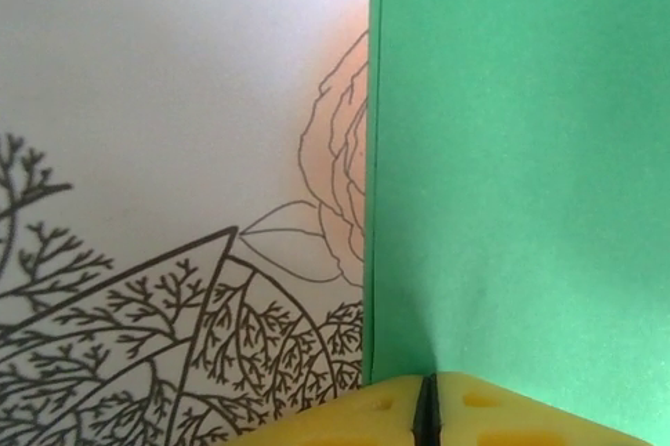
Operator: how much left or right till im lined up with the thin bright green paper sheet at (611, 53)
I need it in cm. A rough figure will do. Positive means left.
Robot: -3
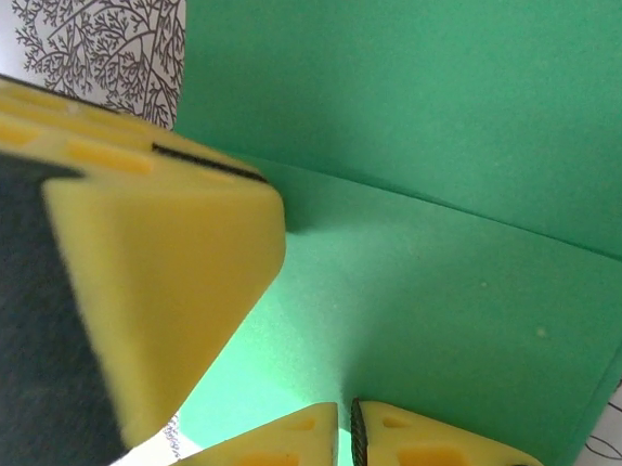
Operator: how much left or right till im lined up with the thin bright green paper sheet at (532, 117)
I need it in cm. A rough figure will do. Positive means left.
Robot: -3
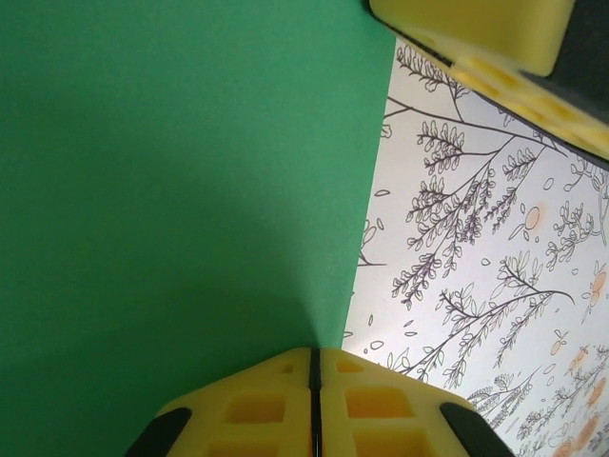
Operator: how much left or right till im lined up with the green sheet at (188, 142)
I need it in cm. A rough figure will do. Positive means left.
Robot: 2
